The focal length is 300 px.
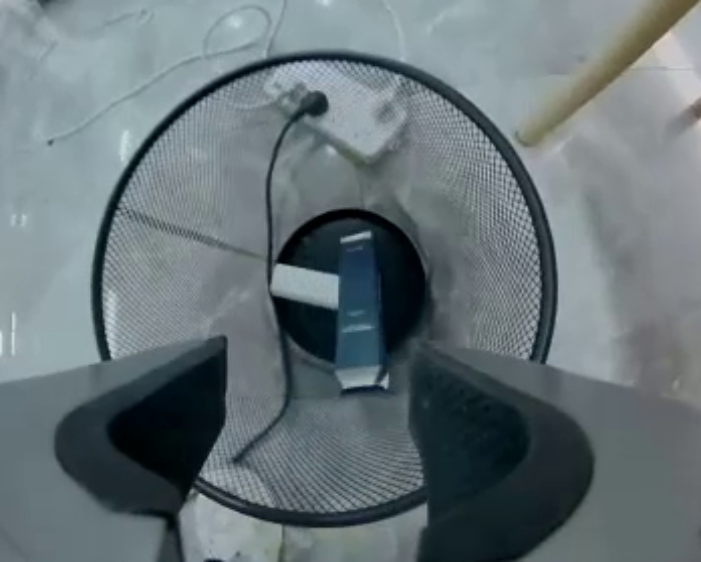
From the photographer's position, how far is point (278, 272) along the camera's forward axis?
0.38m

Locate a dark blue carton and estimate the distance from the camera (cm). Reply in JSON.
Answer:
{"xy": [359, 303], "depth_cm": 30.8}

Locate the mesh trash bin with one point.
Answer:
[466,194]

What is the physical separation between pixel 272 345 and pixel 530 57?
59.2cm

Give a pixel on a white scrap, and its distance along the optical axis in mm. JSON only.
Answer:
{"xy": [309, 287], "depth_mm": 375}

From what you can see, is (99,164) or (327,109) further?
(99,164)

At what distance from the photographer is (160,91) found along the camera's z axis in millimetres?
445

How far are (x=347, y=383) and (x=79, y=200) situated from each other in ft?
2.01

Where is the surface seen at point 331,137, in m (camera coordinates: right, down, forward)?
(-0.024, -0.194, 0.383)

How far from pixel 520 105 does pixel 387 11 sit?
0.29 m

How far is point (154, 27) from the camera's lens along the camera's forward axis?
46.2 centimetres

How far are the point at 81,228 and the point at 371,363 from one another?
1.902ft

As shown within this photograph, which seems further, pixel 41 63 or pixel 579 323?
pixel 41 63

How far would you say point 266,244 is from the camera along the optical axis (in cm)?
40.5

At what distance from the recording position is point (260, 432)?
397 mm

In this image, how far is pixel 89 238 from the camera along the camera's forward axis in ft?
1.47

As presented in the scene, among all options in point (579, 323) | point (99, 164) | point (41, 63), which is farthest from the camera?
point (41, 63)

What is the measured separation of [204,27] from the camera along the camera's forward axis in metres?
0.44

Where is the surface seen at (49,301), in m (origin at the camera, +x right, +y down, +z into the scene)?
(-0.588, 0.082, 0.453)

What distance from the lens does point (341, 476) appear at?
0.38 meters
